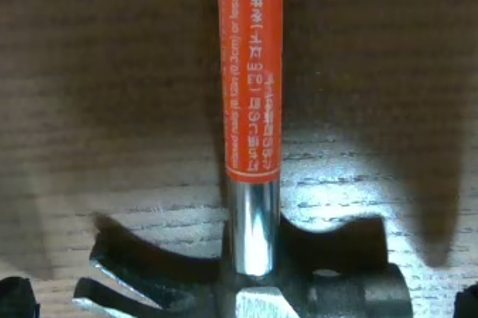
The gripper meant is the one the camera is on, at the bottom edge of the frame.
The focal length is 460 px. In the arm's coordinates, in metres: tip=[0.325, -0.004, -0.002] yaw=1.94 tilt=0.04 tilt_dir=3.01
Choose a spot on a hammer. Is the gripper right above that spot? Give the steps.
Hammer: pixel (287, 290)
Going straight down, the gripper lands at: (243, 307)
Gap right in the image ≈ 0.008 m
Gap up in the image ≈ 0.008 m
Image right, in the arm's axes = (cos(yaw), sin(yaw)) = (cos(1.94), sin(1.94)) = (-0.361, 0.933)
Image up, in the arm's axes = (-sin(yaw), cos(yaw)) = (-0.933, -0.361)
Move = gap right × image right + gap up × image up = 0.008 × (-0.361, 0.933) + 0.008 × (-0.933, -0.361) = (-0.010, 0.005) m
Target = tip + move = (0.325, -0.004) + (-0.010, 0.005) = (0.315, 0.001) m
Distance to move = √((-0.010)² + 0.005²) = 0.011 m
Lined up (within 0.02 m)? 0.011 < 0.02, so yes
